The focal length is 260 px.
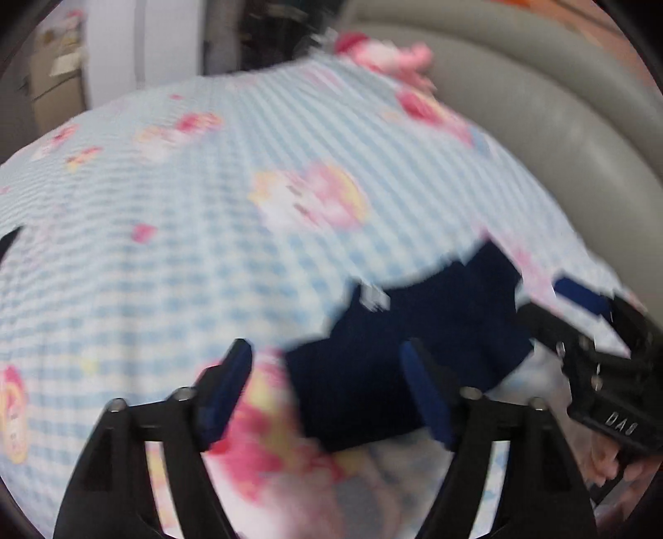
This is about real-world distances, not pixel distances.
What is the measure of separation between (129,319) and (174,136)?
0.412 m

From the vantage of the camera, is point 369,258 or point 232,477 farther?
point 369,258

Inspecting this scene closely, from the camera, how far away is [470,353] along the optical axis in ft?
0.608

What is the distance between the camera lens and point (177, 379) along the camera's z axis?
6.88 inches

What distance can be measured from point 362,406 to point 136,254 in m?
0.282

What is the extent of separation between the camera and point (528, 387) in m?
0.160

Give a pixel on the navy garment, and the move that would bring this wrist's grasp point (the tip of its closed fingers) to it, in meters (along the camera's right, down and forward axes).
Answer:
(418, 312), offset (0.084, -0.001, 0.089)

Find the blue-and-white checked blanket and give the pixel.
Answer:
(187, 249)

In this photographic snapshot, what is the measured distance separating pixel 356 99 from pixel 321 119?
0.119 metres

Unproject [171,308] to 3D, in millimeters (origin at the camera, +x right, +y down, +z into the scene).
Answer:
(-147, 31, 210)

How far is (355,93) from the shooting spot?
1.497ft

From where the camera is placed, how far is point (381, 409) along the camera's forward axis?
16.8cm

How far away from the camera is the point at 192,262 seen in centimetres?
24.5

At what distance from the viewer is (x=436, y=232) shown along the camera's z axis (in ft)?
0.934

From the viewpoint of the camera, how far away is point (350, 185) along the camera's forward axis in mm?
324

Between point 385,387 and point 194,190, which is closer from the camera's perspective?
point 385,387

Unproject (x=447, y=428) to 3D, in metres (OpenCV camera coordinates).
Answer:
(0.039, 0.049, 0.064)

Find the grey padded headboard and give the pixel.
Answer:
(560, 145)

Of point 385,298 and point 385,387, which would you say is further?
point 385,298

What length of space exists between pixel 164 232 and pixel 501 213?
1.485 feet
